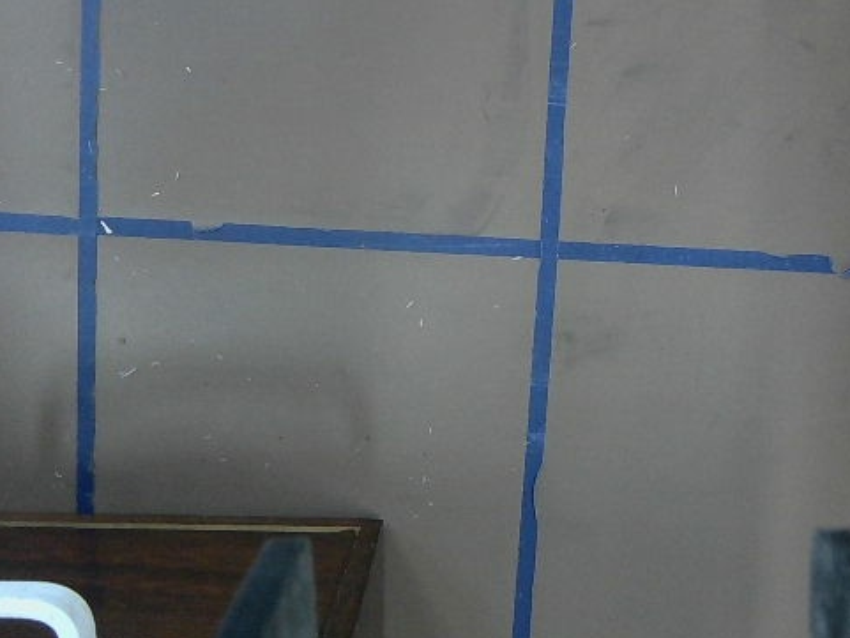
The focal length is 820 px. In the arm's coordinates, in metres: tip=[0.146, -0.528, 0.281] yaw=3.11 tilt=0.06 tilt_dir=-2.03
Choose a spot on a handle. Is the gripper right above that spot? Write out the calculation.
Handle: at (45, 603)
Spot straight below the gripper: (508, 336)
Error right in the picture ≈ -0.162 m
Error up in the picture ≈ -0.061 m
Picture right, in the arm's axes = (cos(yaw), sin(yaw)) = (cos(3.11), sin(3.11)) = (-1.000, 0.032)
Picture up, in the arm's axes = (-sin(yaw), cos(yaw)) = (-0.032, -1.000)
Move = error right × picture right + error up × picture up = -0.162 × (-1.000, 0.032) + (-0.061) × (-0.032, -1.000) = (0.164, 0.056) m
New position = tip + move = (0.146, -0.528) + (0.164, 0.056) = (0.310, -0.472) m
Distance to move = √(0.164² + 0.056²) = 0.173 m
Lined up (within 0.02 m)? 0.173 ≥ 0.02, so no
